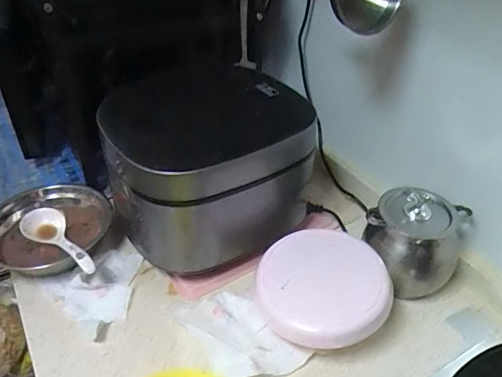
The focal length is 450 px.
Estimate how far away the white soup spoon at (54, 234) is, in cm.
70.0
